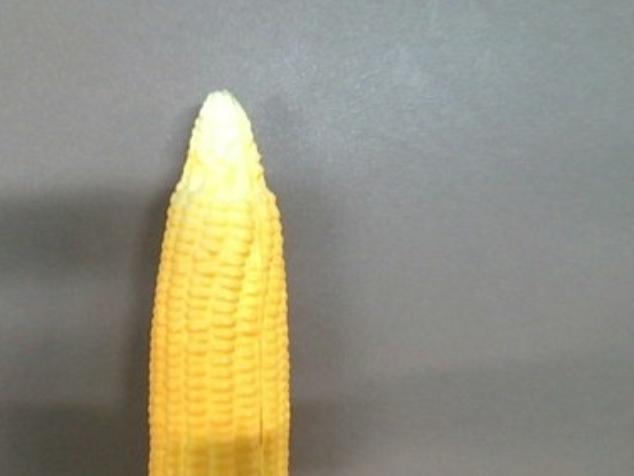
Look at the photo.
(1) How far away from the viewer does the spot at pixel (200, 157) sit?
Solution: roughly 8.0 inches
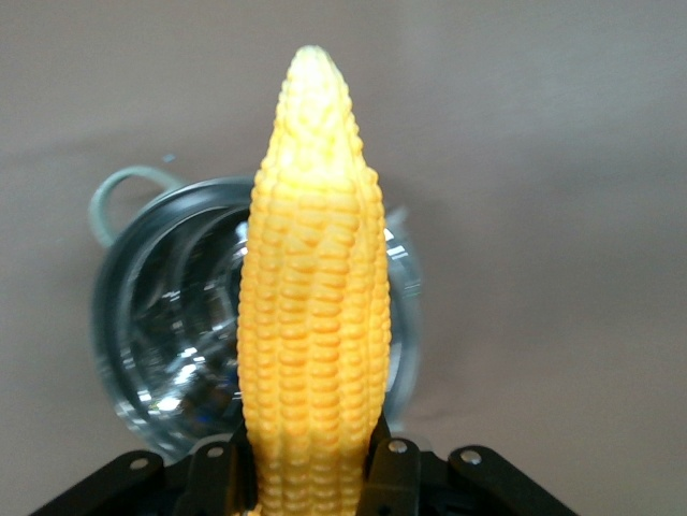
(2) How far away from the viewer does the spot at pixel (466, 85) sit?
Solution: roughly 14.7 inches
